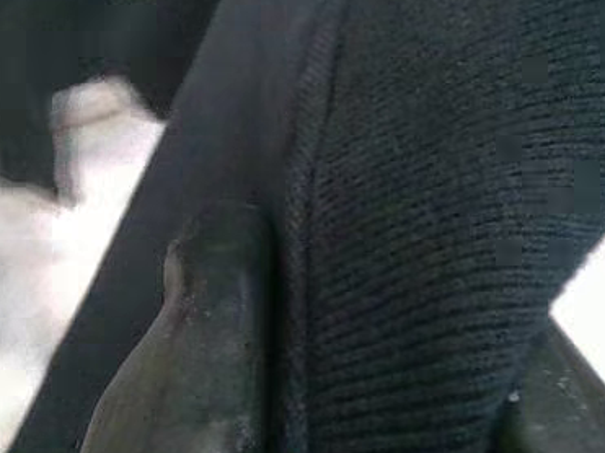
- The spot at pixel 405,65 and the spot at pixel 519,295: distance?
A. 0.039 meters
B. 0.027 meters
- B
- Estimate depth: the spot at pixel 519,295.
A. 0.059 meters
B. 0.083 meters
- A
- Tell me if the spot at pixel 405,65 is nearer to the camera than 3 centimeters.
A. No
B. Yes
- A
